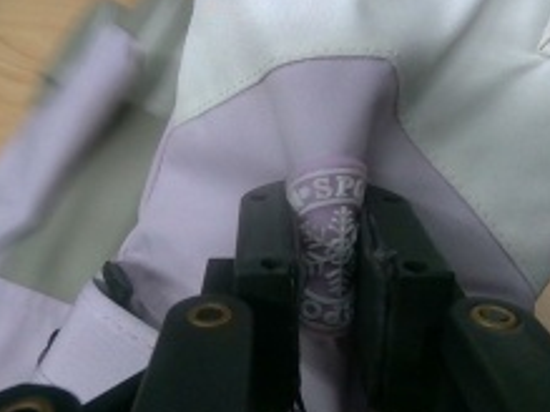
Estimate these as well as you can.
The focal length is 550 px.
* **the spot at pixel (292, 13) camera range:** 9 centimetres
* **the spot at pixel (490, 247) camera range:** 11 centimetres
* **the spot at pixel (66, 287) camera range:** 23 centimetres
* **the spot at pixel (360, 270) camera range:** 9 centimetres
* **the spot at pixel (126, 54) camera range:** 23 centimetres
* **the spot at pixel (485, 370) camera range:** 6 centimetres
